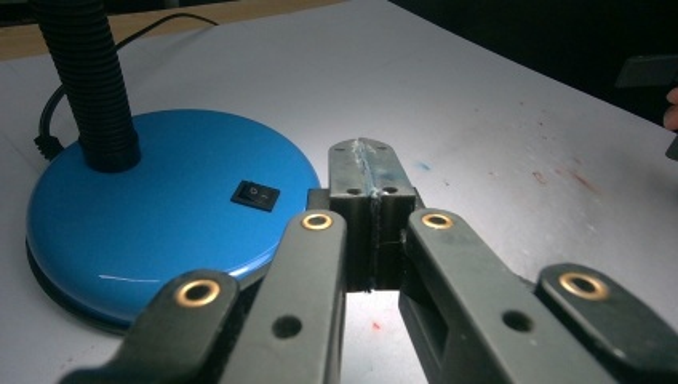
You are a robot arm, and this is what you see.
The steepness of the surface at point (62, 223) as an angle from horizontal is 7°.
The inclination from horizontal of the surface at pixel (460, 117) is 0°.
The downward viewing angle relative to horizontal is 44°.
